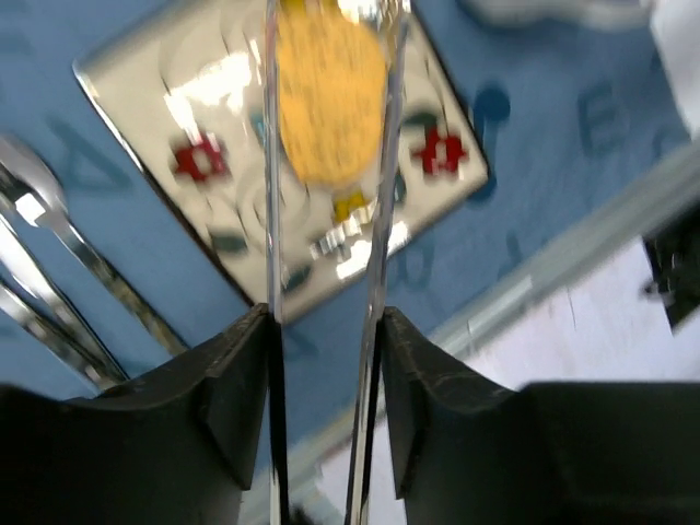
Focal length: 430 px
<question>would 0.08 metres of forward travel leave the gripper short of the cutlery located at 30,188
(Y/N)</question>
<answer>Y.</answer>
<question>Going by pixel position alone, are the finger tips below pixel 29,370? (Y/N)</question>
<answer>N.</answer>
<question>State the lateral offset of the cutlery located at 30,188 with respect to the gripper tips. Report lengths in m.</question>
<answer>0.188 metres left.</answer>
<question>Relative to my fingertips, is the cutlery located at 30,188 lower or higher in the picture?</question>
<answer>Higher.</answer>
